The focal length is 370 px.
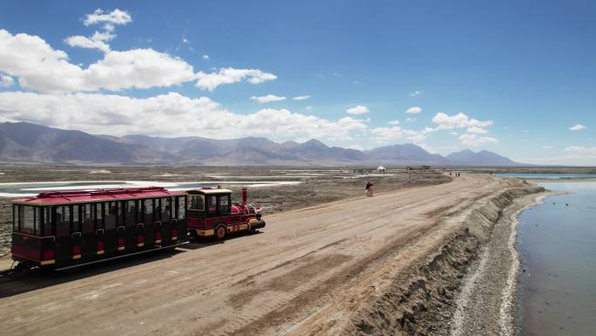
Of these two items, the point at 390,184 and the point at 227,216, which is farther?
the point at 390,184

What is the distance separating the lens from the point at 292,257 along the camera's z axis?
16.7 metres

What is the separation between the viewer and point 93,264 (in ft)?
48.9

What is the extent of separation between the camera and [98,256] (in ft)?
48.2

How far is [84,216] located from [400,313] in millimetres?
12102

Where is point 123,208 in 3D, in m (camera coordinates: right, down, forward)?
(-7.33, 1.68, 15.63)

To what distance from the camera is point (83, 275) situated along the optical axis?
13836 mm

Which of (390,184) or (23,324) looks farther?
(390,184)

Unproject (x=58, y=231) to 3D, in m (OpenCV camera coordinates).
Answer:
(-8.61, 2.29, 13.42)

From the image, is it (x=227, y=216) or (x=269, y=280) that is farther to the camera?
(x=227, y=216)

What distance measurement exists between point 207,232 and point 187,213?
1.77 metres

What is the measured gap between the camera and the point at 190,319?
1005 centimetres

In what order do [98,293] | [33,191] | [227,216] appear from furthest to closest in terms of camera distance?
[33,191] → [227,216] → [98,293]

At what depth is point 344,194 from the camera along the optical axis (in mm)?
52438

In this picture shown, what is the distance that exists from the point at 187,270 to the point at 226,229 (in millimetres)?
6310

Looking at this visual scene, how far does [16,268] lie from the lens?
13898 millimetres

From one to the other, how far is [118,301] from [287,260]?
6980mm

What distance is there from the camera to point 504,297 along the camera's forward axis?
53.7 ft

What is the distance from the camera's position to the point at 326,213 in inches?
1210

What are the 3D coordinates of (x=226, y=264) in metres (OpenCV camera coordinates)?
(-2.92, 3.98, 15.33)

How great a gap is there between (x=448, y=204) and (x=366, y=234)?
19.9 meters

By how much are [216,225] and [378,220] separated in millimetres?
12606

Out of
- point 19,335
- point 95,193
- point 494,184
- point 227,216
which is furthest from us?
point 494,184
